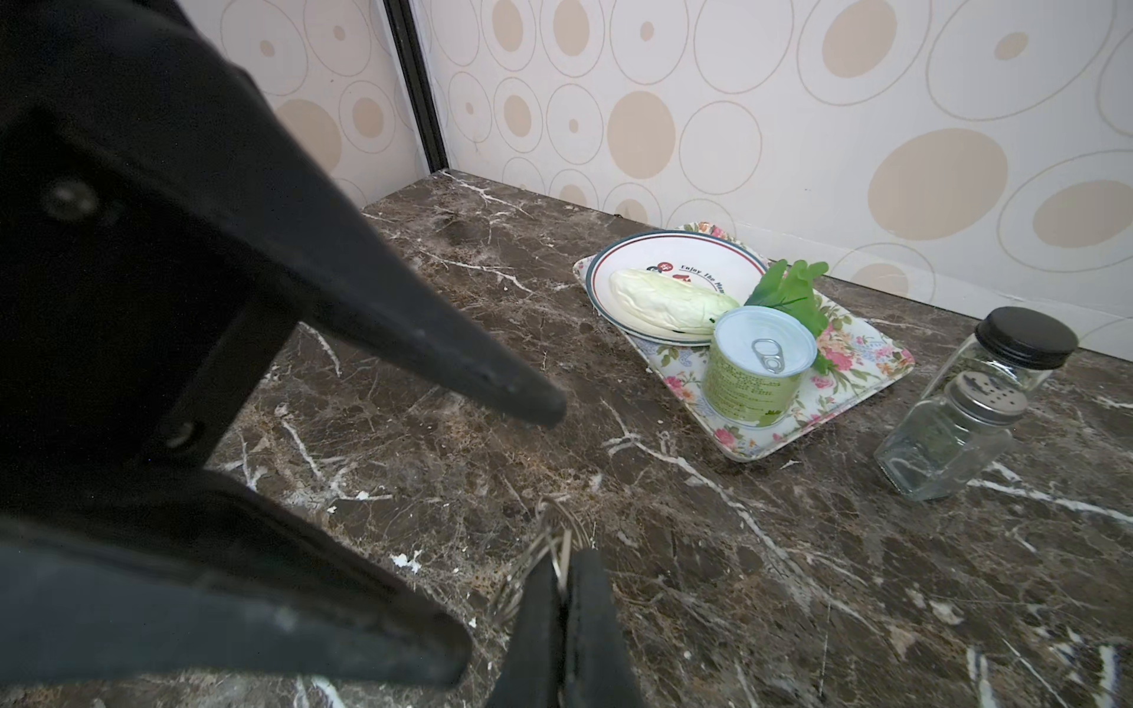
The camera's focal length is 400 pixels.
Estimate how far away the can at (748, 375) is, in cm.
31.3
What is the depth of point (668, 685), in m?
0.222
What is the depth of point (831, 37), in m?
0.389
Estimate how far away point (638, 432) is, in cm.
33.6
